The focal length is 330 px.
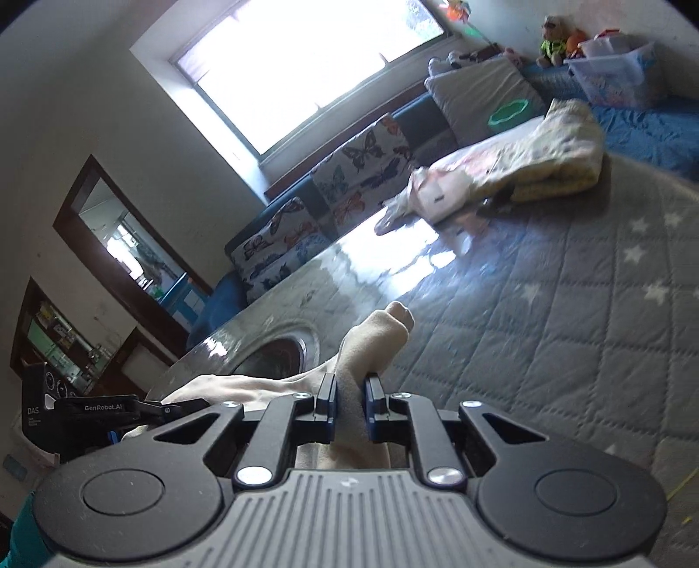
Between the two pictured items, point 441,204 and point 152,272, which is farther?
point 152,272

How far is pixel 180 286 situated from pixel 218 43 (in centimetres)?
268.1

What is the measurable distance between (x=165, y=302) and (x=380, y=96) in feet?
9.519

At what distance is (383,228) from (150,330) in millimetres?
2758

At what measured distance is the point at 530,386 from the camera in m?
0.187

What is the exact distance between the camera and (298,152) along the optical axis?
2.387 meters

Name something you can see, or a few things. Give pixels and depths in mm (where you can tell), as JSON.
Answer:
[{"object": "round black disc", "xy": [275, 355], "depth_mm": 478}, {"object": "folded yellowish blanket", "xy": [546, 154]}, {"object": "grey quilted mat", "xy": [546, 328], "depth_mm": 209}, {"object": "bright window", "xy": [306, 65]}, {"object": "butterfly cushions", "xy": [350, 174], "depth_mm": 1762}]

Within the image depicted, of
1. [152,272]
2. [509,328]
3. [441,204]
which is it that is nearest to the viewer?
[509,328]

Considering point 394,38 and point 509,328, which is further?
point 394,38

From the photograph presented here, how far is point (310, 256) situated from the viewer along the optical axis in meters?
1.776

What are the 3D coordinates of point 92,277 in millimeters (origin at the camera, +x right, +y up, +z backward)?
(-2334, 230, -2269)

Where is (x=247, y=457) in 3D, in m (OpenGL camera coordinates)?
(-0.022, -0.033, -0.061)

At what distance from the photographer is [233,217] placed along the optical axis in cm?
210.4

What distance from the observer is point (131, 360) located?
103.70 inches

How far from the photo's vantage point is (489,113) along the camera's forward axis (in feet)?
4.736

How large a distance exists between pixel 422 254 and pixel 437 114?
5.541 ft

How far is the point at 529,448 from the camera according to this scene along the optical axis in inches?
2.34

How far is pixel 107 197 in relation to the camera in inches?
127.18
